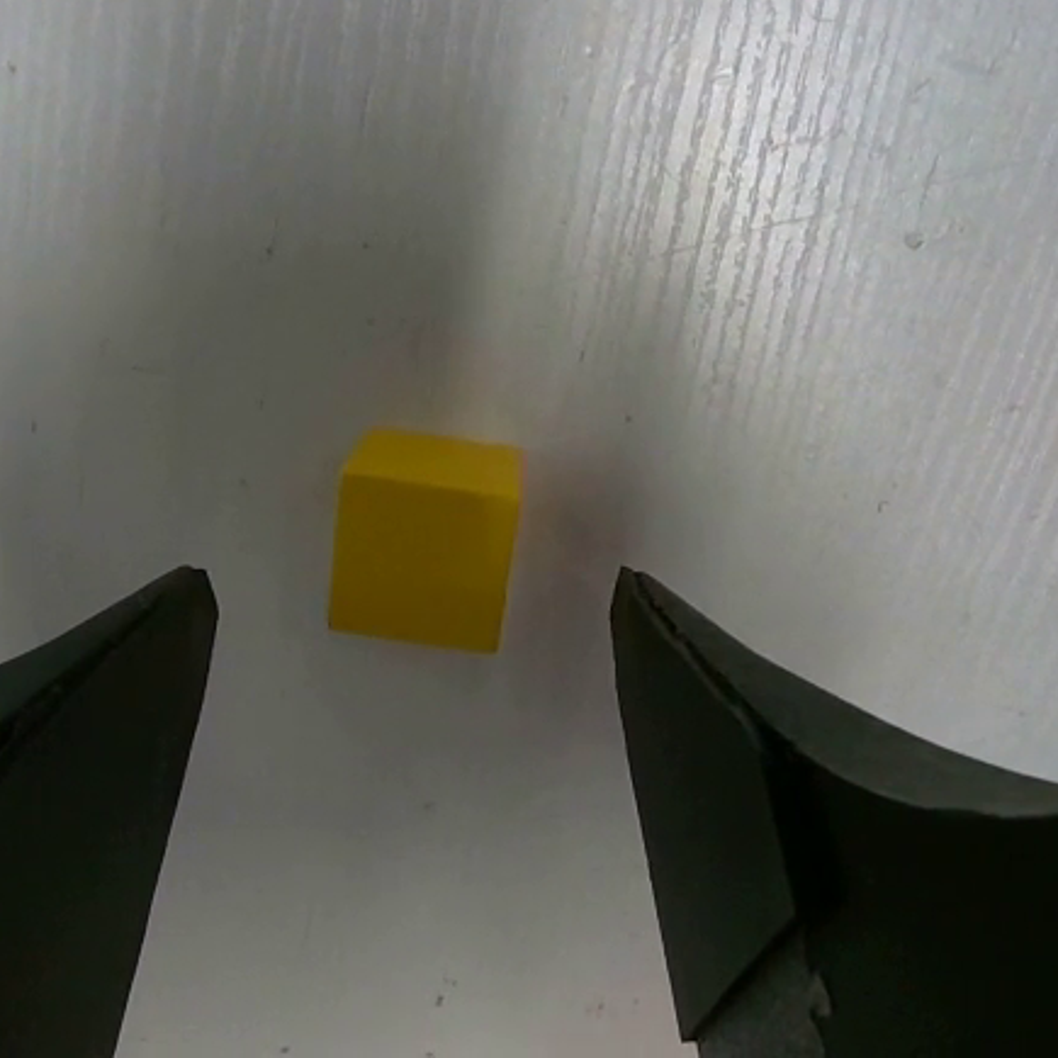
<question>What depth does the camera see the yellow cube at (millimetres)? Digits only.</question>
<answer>132</answer>
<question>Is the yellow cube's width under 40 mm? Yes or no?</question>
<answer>Yes</answer>
